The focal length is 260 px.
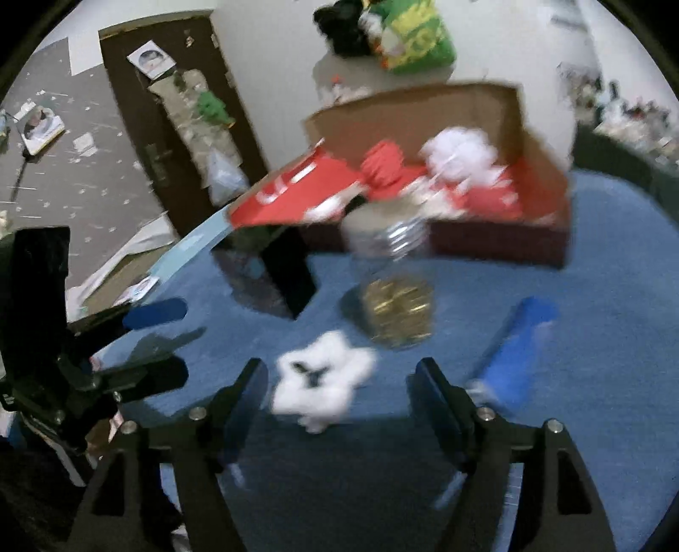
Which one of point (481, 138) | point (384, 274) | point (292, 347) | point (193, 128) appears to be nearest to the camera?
point (384, 274)

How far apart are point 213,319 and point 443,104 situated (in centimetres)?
41.7

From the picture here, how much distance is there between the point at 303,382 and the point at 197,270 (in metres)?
0.287

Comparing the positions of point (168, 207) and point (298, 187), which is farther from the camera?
point (168, 207)

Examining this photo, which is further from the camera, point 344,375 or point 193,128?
point 193,128

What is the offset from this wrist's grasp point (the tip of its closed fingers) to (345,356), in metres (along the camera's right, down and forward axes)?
(0.002, 0.000, 0.021)

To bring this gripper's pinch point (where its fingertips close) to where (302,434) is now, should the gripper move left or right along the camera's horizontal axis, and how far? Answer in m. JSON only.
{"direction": "left", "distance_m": 0.021}

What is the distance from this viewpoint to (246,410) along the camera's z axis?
8.8cm

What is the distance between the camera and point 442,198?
22.2 centimetres

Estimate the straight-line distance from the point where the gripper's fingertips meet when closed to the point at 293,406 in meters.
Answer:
0.037

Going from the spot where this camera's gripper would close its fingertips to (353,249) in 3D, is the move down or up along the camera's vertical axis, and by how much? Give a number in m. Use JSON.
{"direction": "up", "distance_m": 0.058}

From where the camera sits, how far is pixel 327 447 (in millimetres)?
115

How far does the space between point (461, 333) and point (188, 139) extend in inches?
58.35

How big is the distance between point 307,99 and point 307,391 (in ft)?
4.986

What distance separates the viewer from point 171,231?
1.035 meters

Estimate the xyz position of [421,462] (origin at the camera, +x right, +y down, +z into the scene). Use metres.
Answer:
(0.037, 0.076, 0.096)

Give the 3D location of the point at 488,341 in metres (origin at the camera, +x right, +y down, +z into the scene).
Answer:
(0.086, 0.027, 0.131)

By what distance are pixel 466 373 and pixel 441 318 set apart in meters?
0.043

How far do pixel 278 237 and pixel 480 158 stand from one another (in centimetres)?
27.2

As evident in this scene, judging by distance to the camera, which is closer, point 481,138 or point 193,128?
point 481,138

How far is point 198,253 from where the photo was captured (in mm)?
404

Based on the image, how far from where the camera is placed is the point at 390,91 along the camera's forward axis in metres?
0.308

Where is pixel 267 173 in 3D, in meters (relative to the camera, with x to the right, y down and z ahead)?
(-0.492, -0.828, 1.584)

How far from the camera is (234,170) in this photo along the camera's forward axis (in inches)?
47.35

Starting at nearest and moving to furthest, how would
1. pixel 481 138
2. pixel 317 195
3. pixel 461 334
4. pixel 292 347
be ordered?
1. pixel 461 334
2. pixel 292 347
3. pixel 481 138
4. pixel 317 195

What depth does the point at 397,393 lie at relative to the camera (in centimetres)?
12.8

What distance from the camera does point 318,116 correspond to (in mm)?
390
